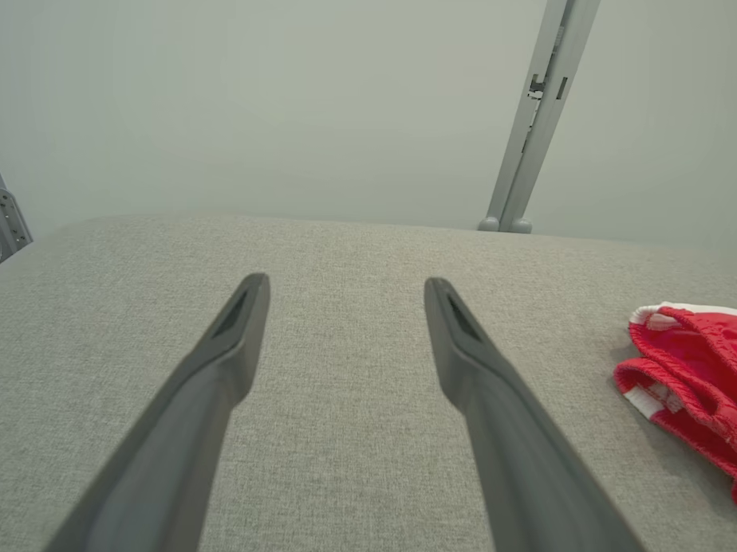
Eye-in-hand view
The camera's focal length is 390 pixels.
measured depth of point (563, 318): 0.320 m.
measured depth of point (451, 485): 0.207 m.
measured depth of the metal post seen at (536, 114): 0.652 m.
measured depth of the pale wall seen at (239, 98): 0.608 m.
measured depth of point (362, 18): 0.558 m.
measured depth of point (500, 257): 0.395 m.
